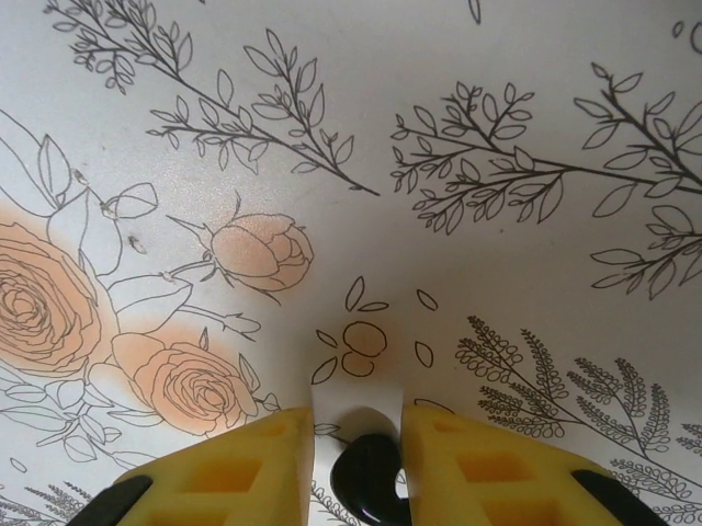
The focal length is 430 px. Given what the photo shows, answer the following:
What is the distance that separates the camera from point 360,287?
0.080 m

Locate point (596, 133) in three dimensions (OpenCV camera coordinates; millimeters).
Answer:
(37, -20, 65)

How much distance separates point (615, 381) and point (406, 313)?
0.043m

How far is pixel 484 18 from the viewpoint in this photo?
61 mm

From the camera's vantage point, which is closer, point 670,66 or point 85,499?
point 670,66

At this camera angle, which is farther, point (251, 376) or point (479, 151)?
point (251, 376)

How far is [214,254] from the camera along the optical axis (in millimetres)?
81

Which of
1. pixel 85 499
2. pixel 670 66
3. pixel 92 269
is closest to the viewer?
pixel 670 66

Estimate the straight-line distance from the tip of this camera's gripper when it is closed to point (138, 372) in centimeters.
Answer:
5.1

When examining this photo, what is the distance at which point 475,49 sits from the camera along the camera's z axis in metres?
0.062

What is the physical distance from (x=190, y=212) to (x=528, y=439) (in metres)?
0.072

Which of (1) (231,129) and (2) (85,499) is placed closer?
(1) (231,129)

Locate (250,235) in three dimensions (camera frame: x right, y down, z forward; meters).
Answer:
(-0.019, -0.005, 0.079)

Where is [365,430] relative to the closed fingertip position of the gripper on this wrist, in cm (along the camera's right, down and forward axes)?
(0.1, 0.1, 0.1)

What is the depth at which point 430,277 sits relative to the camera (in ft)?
0.255

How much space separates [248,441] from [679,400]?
3.22 inches

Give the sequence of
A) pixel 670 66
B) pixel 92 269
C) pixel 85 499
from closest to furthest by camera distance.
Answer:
pixel 670 66 → pixel 92 269 → pixel 85 499

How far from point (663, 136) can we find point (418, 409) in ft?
0.209

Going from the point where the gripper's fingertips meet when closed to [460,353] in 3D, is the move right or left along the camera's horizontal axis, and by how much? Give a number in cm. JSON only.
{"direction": "right", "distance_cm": 1.9}

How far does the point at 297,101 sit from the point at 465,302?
0.046 metres

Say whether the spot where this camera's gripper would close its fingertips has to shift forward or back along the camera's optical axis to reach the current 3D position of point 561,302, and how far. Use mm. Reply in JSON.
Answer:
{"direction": "back", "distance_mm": 17}

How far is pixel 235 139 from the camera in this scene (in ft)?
0.236

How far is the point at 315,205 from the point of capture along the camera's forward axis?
0.075m

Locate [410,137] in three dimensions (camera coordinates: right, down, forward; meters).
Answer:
(0.009, -0.020, 0.068)

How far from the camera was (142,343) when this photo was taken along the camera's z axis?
0.092 m

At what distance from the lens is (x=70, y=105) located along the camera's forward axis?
0.073 m
